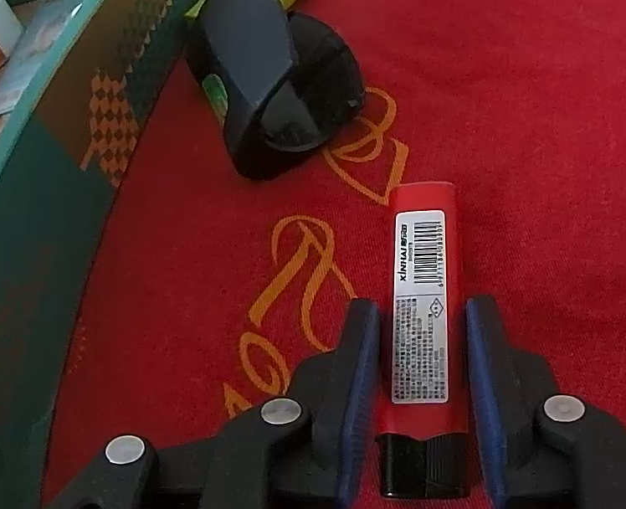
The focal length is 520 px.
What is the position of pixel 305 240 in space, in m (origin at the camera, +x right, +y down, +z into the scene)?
(-0.002, -0.004, 0.154)

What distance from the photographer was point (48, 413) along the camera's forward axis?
0.466 feet

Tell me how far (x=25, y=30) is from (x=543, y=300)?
0.304m

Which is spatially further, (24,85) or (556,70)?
(24,85)

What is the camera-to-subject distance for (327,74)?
0.522ft

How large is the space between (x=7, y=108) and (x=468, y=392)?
24.2 centimetres

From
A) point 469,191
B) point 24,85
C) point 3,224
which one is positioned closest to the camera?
point 3,224

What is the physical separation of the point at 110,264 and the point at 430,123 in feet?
0.385

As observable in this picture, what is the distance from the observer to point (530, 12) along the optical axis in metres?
0.175

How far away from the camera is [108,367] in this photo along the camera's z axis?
5.98 inches

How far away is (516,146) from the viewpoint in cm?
15.0

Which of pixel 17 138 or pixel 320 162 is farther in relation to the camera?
pixel 320 162

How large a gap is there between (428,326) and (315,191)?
0.214 feet

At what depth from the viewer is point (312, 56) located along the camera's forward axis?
159mm

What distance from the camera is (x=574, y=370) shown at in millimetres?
119

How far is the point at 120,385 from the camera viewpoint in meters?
0.148

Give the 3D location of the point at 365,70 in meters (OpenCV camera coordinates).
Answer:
(0.018, -0.066, 0.178)
